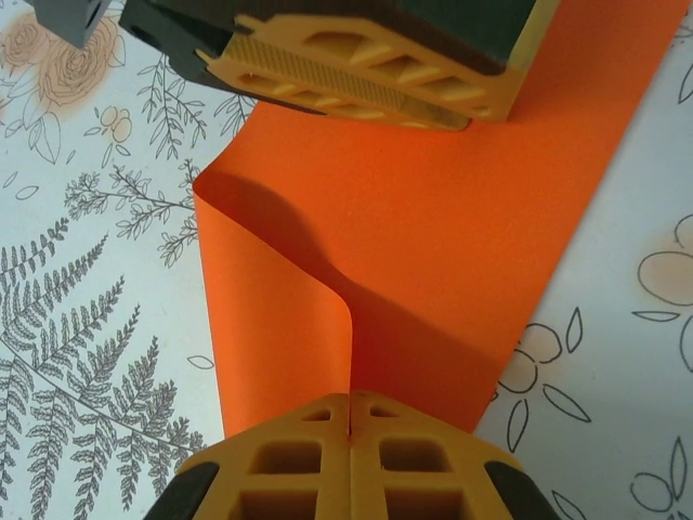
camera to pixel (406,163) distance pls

109 millimetres

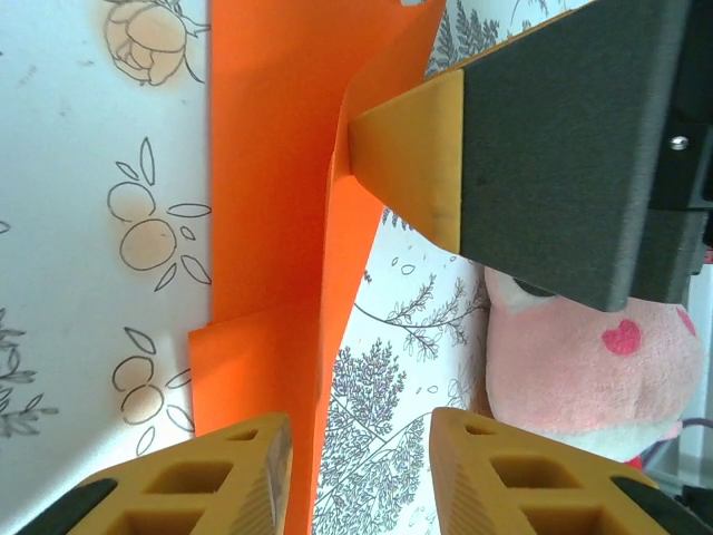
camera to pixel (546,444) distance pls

73 millimetres

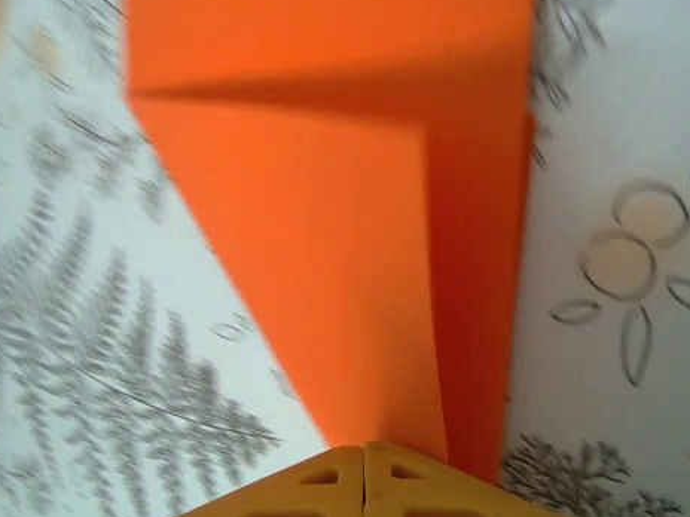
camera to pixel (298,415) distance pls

122 millimetres

